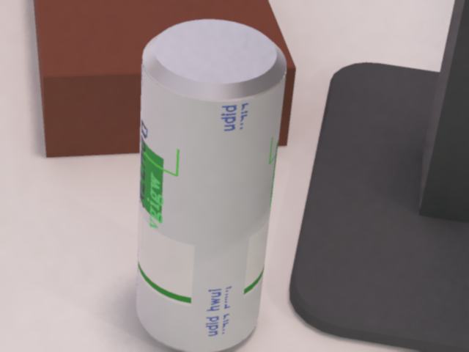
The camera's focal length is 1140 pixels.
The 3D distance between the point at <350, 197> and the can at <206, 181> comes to 151 mm.
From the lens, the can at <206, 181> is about 421 mm away.
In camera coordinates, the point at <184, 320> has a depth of 465 mm.
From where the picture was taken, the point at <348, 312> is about 492 mm away.
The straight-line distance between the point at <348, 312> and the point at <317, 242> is 47 mm.
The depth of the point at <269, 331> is 494 mm.
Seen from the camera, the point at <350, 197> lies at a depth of 557 mm.
